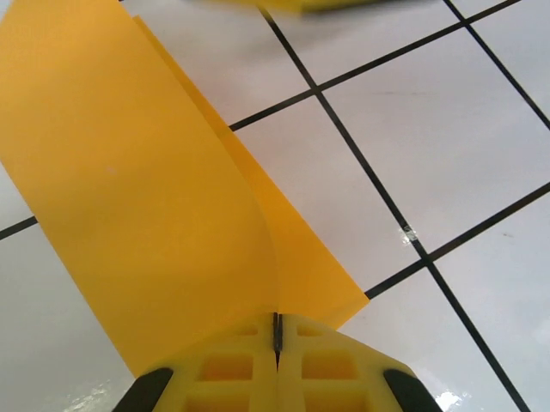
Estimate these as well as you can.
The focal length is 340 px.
Quick one: depth of the point at (468,206), in cm? Tell me briefly.
About 16.2 cm from the camera.
Distance between the point at (417,190) and the point at (468,206) please
(Unit: cm) Tell me briefly.
It comes to 2.6 cm.
What's the camera's distance to the point at (278,166), in cm? Tell me briefly.
Depth: 16.4 cm.
What's the distance between the point at (276,130) and the point at (490,227), in cm? Tell me briefly.
11.3 cm
Estimate the camera's range to the point at (486,304). (Unit: cm) Tell me briefly.
The point at (486,304) sits about 15.0 cm away.
How far away does the point at (417,190) sit from the point where this was shot, in cm? Tell me briefly.
I'd say 16.3 cm.
Could you check if the point at (276,130) is closer to the camera than 20 cm?
Yes.
